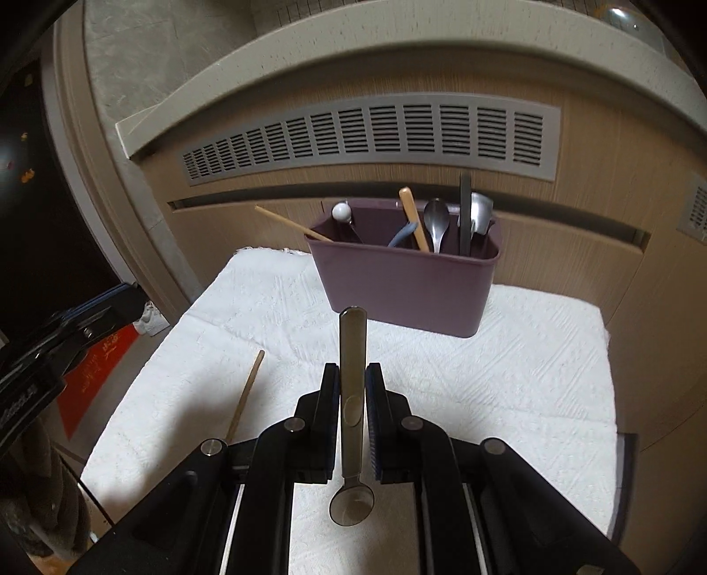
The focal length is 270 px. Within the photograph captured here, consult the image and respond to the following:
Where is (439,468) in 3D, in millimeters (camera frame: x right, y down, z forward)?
(24, 46, 61)

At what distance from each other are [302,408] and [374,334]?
20.7 centimetres

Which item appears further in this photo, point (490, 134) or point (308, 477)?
point (490, 134)

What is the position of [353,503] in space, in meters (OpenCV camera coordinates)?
(0.000, 0.096, 0.102)

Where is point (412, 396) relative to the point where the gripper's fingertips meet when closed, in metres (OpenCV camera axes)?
(0.055, 0.053, 0.107)

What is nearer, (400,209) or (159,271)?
(400,209)

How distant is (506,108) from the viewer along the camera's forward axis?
0.18 meters

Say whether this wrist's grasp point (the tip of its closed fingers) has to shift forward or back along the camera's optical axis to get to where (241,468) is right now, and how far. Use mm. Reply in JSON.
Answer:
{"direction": "back", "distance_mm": 64}

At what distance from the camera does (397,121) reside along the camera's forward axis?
0.24m

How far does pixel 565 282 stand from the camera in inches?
10.48

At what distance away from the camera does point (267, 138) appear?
308mm

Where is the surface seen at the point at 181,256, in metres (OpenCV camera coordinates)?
(-0.475, -0.118, 0.645)

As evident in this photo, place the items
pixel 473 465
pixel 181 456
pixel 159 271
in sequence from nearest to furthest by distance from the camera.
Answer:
pixel 473 465, pixel 181 456, pixel 159 271

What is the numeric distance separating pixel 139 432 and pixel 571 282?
0.58 metres

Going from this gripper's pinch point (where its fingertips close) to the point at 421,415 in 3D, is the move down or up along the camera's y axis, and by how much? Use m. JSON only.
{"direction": "down", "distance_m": 0.067}

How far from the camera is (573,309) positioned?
26.0 cm

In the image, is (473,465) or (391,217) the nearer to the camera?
(473,465)

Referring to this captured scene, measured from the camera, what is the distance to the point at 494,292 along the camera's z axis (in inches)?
12.08

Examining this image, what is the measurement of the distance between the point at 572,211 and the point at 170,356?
0.54 metres

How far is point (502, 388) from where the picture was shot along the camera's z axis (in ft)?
0.72

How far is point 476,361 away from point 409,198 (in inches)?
7.05

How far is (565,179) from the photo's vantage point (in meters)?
0.19

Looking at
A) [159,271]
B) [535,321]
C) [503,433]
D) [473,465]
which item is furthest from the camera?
[159,271]

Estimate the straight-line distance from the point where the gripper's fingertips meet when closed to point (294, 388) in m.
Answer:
0.16

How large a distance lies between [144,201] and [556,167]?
2.607 ft

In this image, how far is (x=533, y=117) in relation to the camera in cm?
16.9

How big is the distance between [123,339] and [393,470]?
175.8 centimetres
